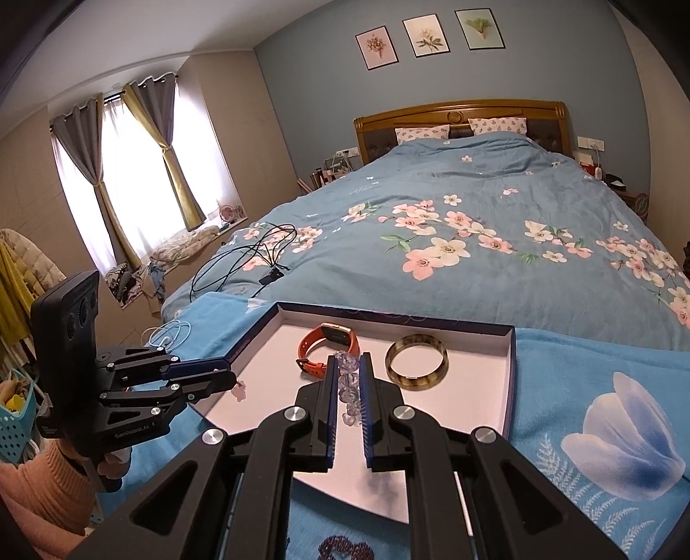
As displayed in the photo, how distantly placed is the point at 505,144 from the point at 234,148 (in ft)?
7.522

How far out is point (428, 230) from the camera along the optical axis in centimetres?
59.3

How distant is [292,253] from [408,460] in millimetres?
846

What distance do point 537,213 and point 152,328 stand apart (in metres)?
2.467

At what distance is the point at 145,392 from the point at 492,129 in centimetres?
205.2

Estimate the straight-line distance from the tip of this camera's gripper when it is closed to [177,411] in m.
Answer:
0.125

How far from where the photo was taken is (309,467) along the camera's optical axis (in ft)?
0.213

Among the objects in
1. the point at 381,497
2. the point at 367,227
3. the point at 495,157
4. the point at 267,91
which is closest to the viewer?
the point at 381,497

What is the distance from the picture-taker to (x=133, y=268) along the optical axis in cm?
172.4

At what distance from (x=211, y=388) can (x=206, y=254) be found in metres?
2.245

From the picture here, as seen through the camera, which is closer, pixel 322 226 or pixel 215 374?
pixel 215 374

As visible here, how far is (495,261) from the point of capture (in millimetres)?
460

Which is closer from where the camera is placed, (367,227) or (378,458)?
(378,458)

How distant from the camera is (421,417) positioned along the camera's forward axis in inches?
2.94

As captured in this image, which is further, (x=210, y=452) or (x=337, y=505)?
(x=337, y=505)

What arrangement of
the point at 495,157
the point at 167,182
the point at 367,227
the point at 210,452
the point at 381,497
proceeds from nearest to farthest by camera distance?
1. the point at 210,452
2. the point at 381,497
3. the point at 367,227
4. the point at 495,157
5. the point at 167,182

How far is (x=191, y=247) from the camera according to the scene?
193.0 cm

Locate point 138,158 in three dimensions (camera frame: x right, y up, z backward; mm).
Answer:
(-1919, 1291, -1615)

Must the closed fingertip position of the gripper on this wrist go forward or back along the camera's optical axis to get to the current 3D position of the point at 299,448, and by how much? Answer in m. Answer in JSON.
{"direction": "back", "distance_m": 0.063}

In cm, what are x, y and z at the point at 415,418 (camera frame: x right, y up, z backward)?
(2.1, -3.7, -7.4)

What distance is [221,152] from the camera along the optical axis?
1998mm

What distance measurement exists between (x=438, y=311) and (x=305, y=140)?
270.2 cm

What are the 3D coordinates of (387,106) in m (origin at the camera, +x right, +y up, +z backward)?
(0.354, 1.647, -1.818)

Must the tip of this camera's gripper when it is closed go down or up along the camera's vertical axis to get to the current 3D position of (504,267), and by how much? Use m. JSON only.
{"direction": "up", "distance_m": 0.095}

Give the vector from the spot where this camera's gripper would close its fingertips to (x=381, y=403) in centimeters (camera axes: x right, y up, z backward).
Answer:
(1.1, 0.0, 4.2)

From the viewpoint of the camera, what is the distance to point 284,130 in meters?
2.457

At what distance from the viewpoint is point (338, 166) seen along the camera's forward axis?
7.807 feet
